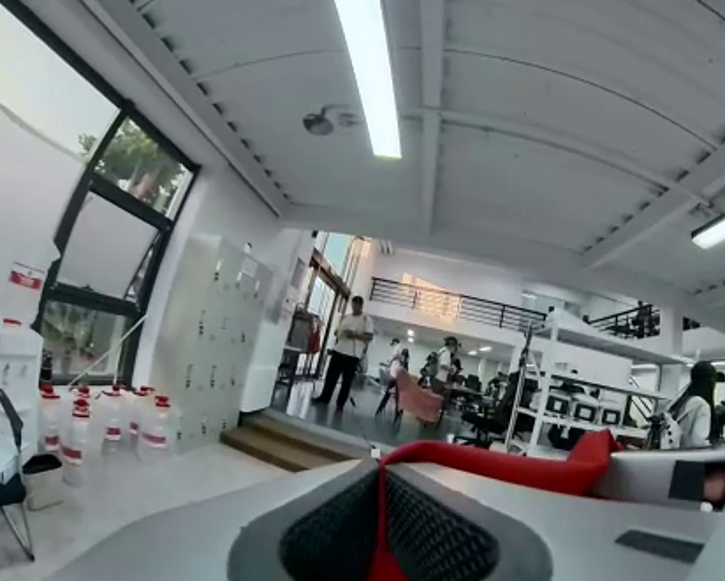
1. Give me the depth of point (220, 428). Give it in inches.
84.4in or so.
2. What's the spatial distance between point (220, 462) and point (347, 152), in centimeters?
About 286.1cm.
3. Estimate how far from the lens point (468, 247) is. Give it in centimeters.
It's roughly 285.1cm from the lens.
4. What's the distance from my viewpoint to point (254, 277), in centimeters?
About 249.0cm from the camera.
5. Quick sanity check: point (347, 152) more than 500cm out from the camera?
Nope.
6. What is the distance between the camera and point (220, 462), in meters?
1.759m from the camera.
